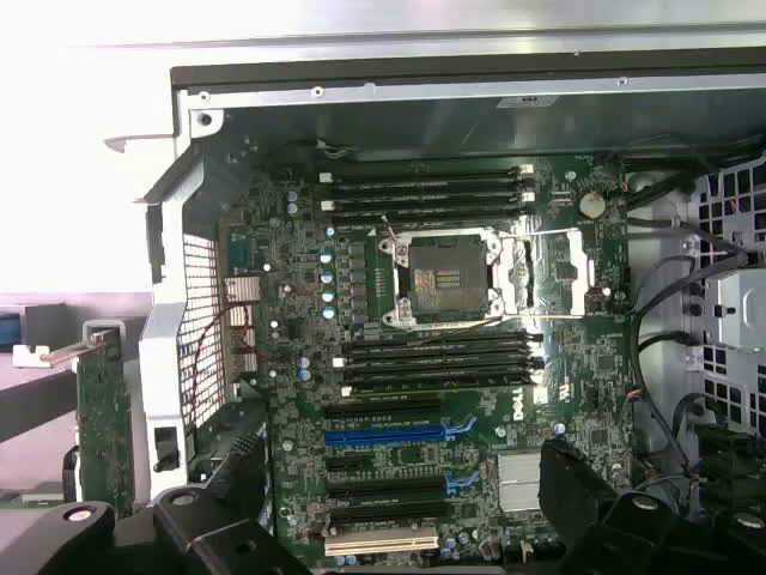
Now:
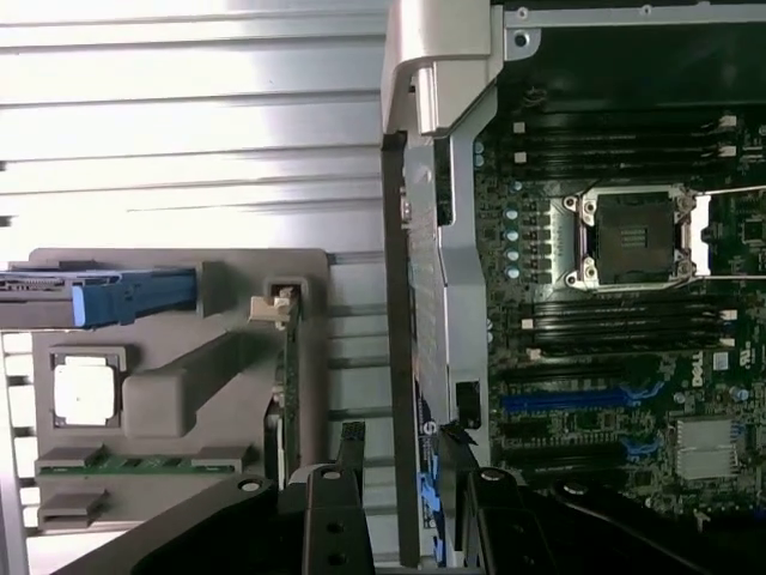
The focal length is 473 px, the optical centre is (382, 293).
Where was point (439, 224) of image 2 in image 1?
[155, 282]
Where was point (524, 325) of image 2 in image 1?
[335, 363]
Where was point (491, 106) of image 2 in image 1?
[198, 175]
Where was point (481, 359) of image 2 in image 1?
[175, 408]
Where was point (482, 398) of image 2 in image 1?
[180, 442]
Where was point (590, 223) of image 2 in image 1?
[405, 265]
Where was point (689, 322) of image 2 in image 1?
[507, 359]
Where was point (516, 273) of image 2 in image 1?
[331, 314]
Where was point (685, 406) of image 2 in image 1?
[507, 440]
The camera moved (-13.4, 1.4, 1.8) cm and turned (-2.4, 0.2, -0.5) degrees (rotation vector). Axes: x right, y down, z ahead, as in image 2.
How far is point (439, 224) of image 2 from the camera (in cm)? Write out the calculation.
Same point in image 1: (155, 282)
Lens distortion: small
With the camera's turn undone = (155, 282) rotated by (2.4, -0.2, 0.5) degrees = (153, 260)
Parallax in x = 153 - 439 = -286 px
Pixels from centre = 153 - 382 = -229 px
Depth = (focal length * move right - pixels from centre * move ahead) / parallax = (473 * (-13.4) - (-229) * 1.8) / (-286) = (-6338.2 - (-412.2)) / (-286) = -5926 / (-286) = 20.7 cm
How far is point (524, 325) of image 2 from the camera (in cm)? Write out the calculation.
Same point in image 1: (335, 363)
Lens distortion: small
With the camera's turn undone = (335, 363) rotated by (2.4, -0.2, 0.5) degrees = (333, 342)
Parallax in x = 333 - 524 = -191 px
Pixels from centre = 333 - 382 = -49 px
Depth = (focal length * move right - pixels from centre * move ahead) / parallax = (473 * (-13.4) - (-49) * 1.8) / (-191) = (-6338.2 - (-88.2)) / (-191) = -6250 / (-191) = 32.7 cm
